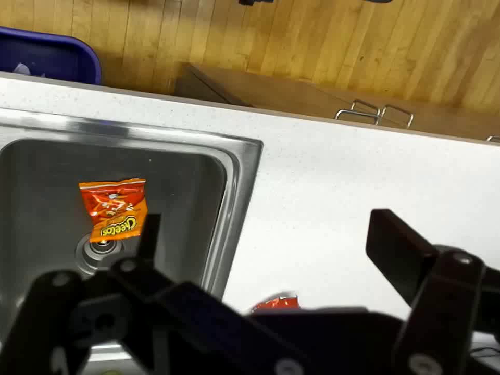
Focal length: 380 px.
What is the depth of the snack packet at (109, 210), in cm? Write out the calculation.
Actual size ≈ 11.3 cm
Edge pixels: (88, 212), (146, 207)
Size in the image = √((146 - 88)² + (212 - 207)²) = 58 px
Distance = focal length · actual size / size in the image = 380 · 11.3 / 58 = 74.0 cm
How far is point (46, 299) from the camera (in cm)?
9.9
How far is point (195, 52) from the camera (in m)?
1.370
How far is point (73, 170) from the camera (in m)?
0.702
